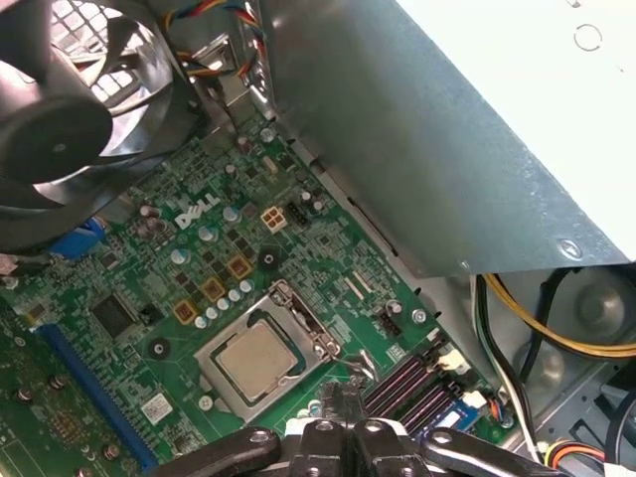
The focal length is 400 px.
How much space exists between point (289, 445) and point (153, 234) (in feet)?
0.502

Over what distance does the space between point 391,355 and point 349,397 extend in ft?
0.280

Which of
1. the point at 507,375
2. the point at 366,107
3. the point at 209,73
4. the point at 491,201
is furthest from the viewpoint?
the point at 507,375

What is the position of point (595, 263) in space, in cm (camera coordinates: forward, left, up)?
(8.8, -6.3, -0.4)

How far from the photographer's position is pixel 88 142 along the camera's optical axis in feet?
0.426

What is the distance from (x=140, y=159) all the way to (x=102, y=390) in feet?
0.405

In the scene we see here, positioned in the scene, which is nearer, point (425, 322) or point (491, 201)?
point (491, 201)

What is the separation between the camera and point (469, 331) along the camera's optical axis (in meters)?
0.226

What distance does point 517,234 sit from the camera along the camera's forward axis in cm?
10.7

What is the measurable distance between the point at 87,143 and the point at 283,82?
95 millimetres

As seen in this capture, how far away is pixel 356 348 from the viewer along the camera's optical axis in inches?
8.43

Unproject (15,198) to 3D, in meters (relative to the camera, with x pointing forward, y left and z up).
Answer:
(0.141, 0.109, 0.017)

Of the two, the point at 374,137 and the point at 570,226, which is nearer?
the point at 570,226

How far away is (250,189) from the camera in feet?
0.729

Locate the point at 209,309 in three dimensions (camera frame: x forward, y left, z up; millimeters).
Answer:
(205, 56, -34)

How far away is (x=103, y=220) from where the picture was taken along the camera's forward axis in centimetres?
21.6

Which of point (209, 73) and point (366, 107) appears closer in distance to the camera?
point (366, 107)

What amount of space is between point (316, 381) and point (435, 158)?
0.463 ft

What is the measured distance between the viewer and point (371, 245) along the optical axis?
0.222 m

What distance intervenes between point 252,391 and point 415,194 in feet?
0.427

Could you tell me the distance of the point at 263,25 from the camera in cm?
15.9

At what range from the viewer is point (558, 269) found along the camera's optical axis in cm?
23.3

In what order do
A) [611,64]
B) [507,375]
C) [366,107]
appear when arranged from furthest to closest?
1. [507,375]
2. [366,107]
3. [611,64]
